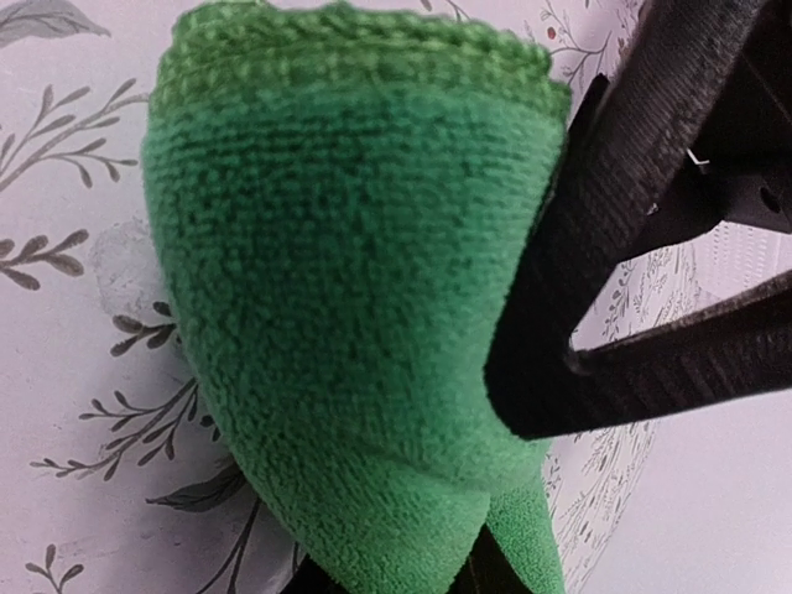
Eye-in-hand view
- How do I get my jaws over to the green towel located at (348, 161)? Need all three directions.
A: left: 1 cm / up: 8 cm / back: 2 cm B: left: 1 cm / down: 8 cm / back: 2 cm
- A: left: 1 cm / up: 8 cm / back: 2 cm
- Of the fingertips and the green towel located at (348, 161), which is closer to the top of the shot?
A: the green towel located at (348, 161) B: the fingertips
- A: the green towel located at (348, 161)
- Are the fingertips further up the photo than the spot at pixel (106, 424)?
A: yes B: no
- B: no
